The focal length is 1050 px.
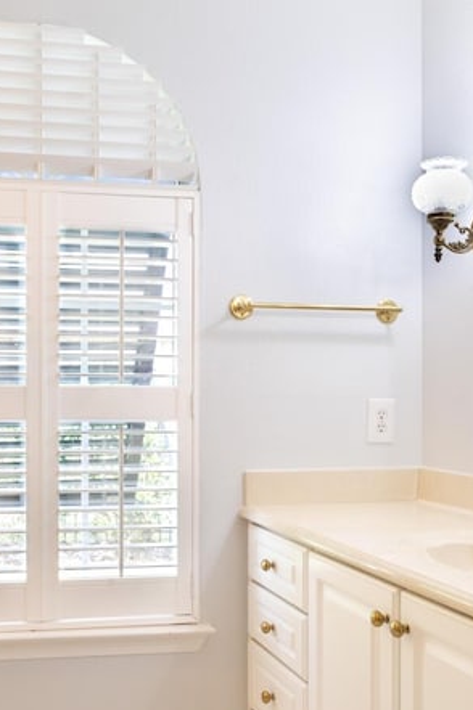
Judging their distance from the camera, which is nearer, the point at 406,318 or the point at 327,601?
the point at 327,601

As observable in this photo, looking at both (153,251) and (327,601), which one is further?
(153,251)

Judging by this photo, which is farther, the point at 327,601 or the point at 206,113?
the point at 206,113

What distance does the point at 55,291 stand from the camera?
2.71 metres

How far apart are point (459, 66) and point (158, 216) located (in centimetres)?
91

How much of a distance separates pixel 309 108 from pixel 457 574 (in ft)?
5.10

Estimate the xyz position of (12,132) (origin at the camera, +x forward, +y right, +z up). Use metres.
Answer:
(2.71, -0.58, 0.58)

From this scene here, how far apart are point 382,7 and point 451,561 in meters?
1.65

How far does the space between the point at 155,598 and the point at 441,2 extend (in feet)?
5.97

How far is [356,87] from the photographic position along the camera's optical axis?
2982 millimetres

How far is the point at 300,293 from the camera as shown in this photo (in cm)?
292

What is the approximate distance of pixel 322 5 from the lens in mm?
2958

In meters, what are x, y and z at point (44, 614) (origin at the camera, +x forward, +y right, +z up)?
(2.72, -0.50, -0.67)

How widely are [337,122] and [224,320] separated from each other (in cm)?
66

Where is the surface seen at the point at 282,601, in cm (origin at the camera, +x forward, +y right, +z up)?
(257, 11, -60)

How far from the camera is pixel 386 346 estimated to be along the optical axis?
9.83 feet

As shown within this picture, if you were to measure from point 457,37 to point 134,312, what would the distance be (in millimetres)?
1147

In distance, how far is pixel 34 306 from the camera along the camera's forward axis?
2.70 m

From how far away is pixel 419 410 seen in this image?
119 inches

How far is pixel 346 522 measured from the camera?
2487mm

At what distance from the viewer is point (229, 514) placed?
2.87m
